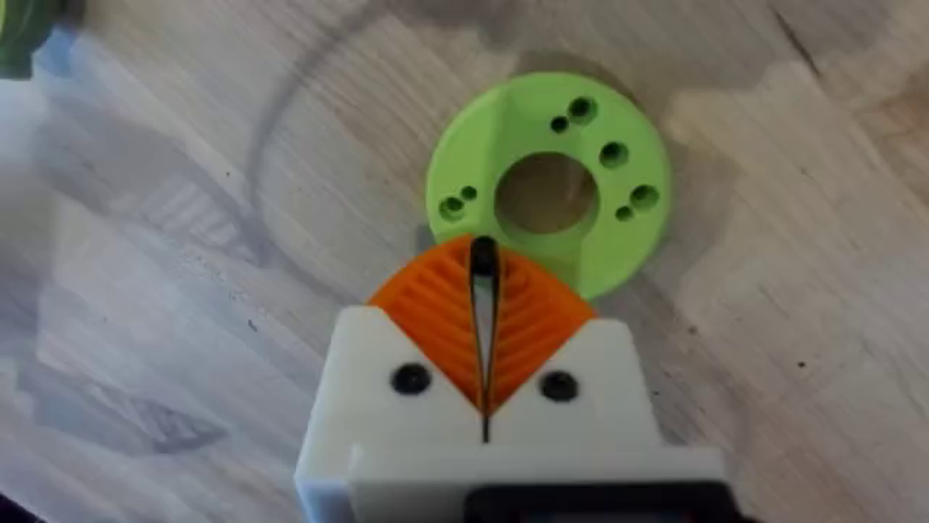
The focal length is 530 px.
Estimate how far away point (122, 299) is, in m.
0.25
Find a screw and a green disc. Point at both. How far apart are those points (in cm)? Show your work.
Screw: pixel (482, 262), depth ≈ 18.2 cm
Green disc: pixel (639, 231), depth ≈ 19.3 cm
Offset in the image plane ≈ 5.8 cm
Depth offset = 19.3 - 18.2 = 1.1 cm
Distance = √(offset in the image plane² + depth offset²) = √(5.8² + 1.1²) = 5.9 cm
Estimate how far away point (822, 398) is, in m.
0.24
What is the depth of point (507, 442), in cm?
12.3
